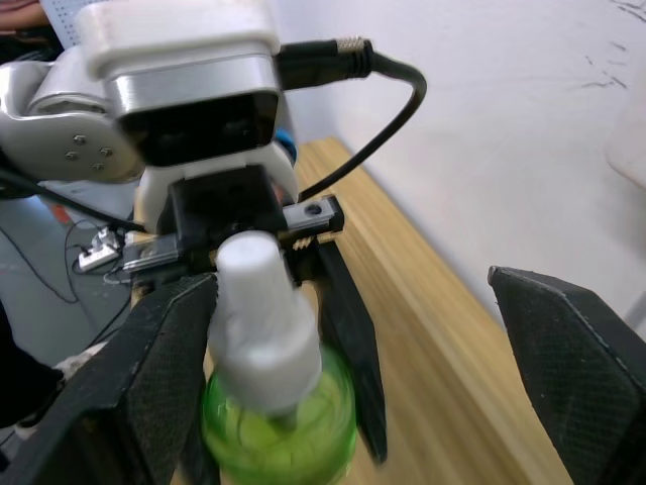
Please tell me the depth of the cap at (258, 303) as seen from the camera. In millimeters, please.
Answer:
88
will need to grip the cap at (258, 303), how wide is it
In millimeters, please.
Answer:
27
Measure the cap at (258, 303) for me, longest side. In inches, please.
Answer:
1.8
